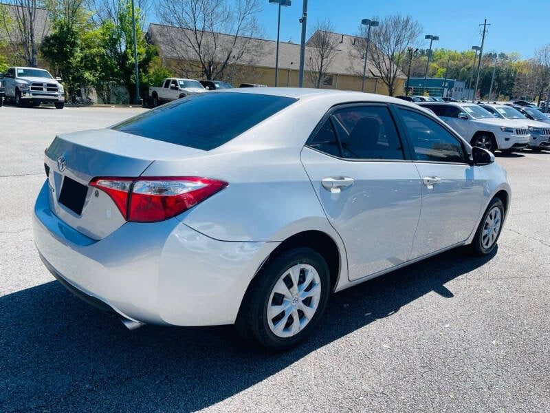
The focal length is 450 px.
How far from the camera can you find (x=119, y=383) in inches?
103

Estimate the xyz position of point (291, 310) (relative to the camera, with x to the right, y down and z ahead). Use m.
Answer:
(0.11, 0.68, 2.94)

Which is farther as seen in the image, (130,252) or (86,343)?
(86,343)

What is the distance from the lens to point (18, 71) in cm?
2333

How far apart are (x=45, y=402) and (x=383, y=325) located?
7.71ft

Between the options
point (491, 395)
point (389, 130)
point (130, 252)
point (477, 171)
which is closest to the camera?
point (130, 252)

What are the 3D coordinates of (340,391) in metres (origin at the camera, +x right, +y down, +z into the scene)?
(0.39, 1.10, 2.69)

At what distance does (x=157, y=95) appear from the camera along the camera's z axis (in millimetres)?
30938

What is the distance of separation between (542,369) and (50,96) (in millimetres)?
25249

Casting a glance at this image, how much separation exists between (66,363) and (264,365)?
1214 millimetres

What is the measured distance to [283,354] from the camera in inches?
119

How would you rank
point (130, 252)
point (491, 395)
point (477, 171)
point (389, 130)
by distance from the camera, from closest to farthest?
point (130, 252)
point (491, 395)
point (389, 130)
point (477, 171)

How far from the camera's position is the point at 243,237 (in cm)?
250

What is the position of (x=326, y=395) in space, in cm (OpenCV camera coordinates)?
(30, 111, 264)

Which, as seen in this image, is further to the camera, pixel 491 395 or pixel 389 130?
pixel 389 130

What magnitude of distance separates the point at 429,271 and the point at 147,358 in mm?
3051

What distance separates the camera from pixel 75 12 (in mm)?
31047

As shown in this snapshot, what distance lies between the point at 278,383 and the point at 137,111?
1057 inches

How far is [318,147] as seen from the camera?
3.04 meters

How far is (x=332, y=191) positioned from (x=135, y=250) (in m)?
1.32

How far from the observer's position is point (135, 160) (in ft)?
7.93

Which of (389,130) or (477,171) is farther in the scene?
(477,171)

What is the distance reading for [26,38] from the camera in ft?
110
